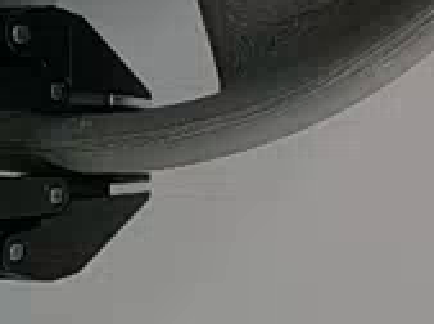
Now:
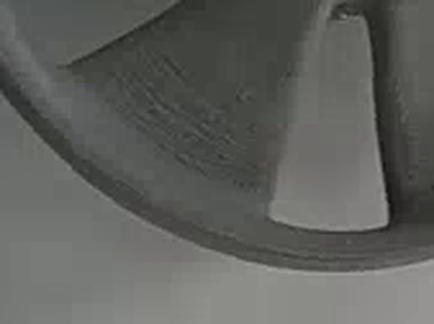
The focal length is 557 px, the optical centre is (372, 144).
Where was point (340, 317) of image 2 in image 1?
[176, 234]
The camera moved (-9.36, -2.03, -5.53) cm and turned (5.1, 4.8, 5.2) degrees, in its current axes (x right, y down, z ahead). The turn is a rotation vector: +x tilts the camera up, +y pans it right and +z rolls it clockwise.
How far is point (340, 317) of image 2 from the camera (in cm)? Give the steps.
In image 1: (176, 234)
Lens distortion: small
Corrected for the turn = (176, 234) rotated by (-5.1, -4.8, -5.2) degrees = (129, 310)
Shift in x = 129 - 340 = -211 px
Pixels from centre = 129 - 372 = -243 px
Depth = (focal length × move right - pixels from centre × move ahead) / shift = (557 × (-9.36) - (-243) × (-5.53)) / (-211) = (-5213.52 - 1343.79) / (-211) = -6557.31 / (-211) = 31.1 cm
